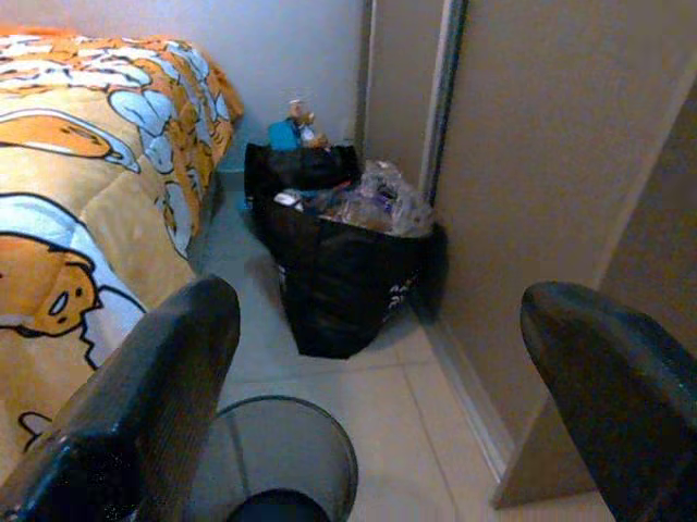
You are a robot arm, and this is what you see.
<question>Depth check: which is nearer the camera, pixel 162,50 or the full black bag at 343,268? Answer in JSON.</question>
<answer>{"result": "full black bag at 343,268"}</answer>
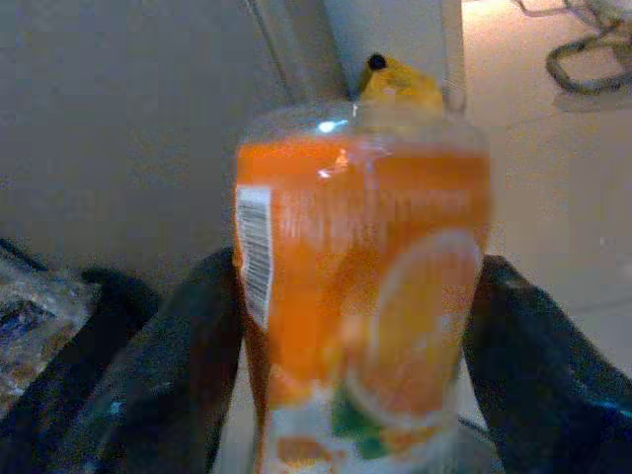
<question>Depth check: which is nearer the camera, pixel 615,41 or pixel 390,365? Answer in JSON.</question>
<answer>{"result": "pixel 390,365"}</answer>
